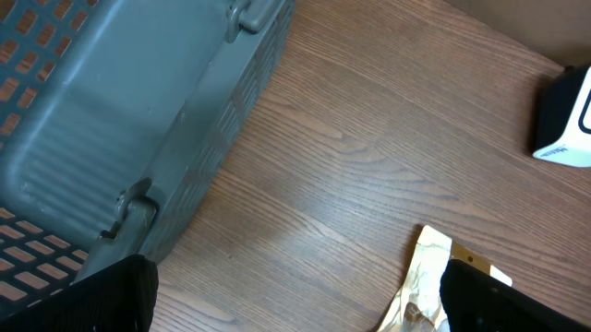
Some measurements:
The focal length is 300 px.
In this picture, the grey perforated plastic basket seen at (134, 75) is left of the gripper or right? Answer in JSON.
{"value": "left"}

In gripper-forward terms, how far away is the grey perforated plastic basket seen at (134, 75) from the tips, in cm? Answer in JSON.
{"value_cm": 33.4}

